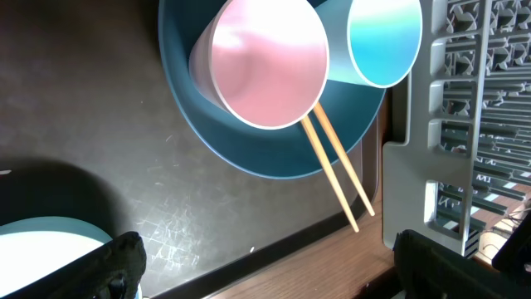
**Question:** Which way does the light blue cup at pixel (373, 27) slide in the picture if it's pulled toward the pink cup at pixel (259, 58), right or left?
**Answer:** left

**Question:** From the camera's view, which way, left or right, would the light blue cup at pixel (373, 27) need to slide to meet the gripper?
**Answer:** left

